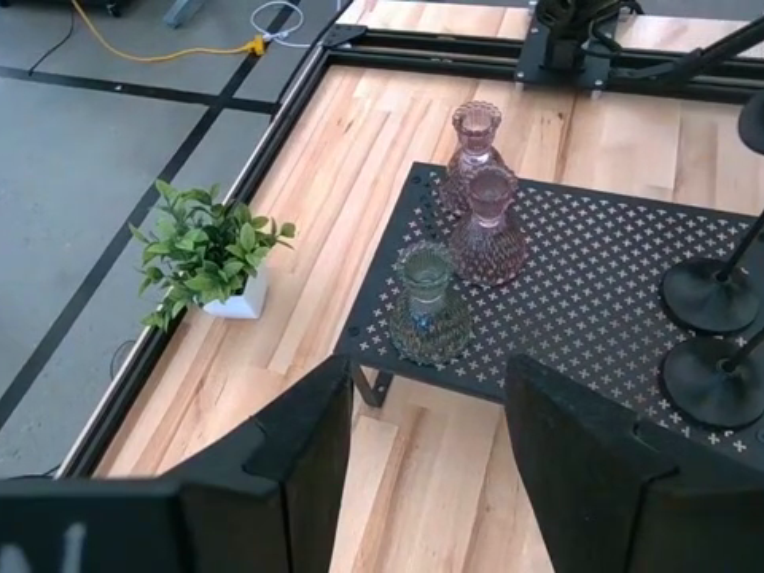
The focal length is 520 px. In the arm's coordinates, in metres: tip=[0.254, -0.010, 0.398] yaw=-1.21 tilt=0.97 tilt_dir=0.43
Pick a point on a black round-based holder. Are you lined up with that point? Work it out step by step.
Black round-based holder: pixel (715, 387)
Where the gripper would land if lowered vertically: below the image
Gap right in the image ~ 0.194 m
Gap up in the image ~ 0.102 m
Image right, in the arm's axes = (cos(yaw), sin(yaw)) = (cos(-1.21), sin(-1.21)) = (0.353, -0.936)
Image up, in the arm's axes = (-sin(yaw), cos(yaw)) = (0.936, 0.353)
Move = gap right * image right + gap up * image up = 0.194 * (0.353, -0.936) + 0.102 * (0.936, 0.353) = (0.164, -0.146) m
Goal = tip + move = (0.254, -0.010) + (0.164, -0.146) = (0.418, -0.156) m
Length of the move = sqrt(0.164**2 + (-0.146)**2) = 0.220 m
Lined up (within 0.02 m)? 0.220 >= 0.02, so no
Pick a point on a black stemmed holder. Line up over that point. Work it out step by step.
Black stemmed holder: pixel (707, 292)
Where the gripper would land if lowered vertically: below the image
Gap right in the image ~ 0.217 m
Gap up in the image ~ 0.182 m
Image right, in the arm's axes = (cos(yaw), sin(yaw)) = (cos(-1.21), sin(-1.21)) = (0.353, -0.936)
Image up, in the arm's axes = (-sin(yaw), cos(yaw)) = (0.936, 0.353)
Move = gap right * image right + gap up * image up = 0.217 * (0.353, -0.936) + 0.182 * (0.936, 0.353) = (0.247, -0.139) m
Goal = tip + move = (0.254, -0.010) + (0.247, -0.139) = (0.501, -0.149) m
Length of the move = sqrt(0.247**2 + (-0.139)**2) = 0.283 m
Lined up before moving (within 0.02 m)? 0.283 >= 0.02, so no
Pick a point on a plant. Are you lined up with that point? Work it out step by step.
Plant: pixel (212, 241)
Where the gripper would land if lowered vertically: below the image
Gap right in the image ~ -0.209 m
Gap up in the image ~ 0.287 m
Image right, in the arm's axes = (cos(yaw), sin(yaw)) = (cos(-1.21), sin(-1.21)) = (0.353, -0.936)
Image up, in the arm's axes = (-sin(yaw), cos(yaw)) = (0.936, 0.353)
Move = gap right * image right + gap up * image up = -0.209 * (0.353, -0.936) + 0.287 * (0.936, 0.353) = (0.195, 0.297) m
Goal = tip + move = (0.254, -0.010) + (0.195, 0.297) = (0.449, 0.287) m
Length of the move = sqrt(0.195**2 + 0.297**2) = 0.355 m
Lined up (within 0.02 m)? 0.355 >= 0.02, so no
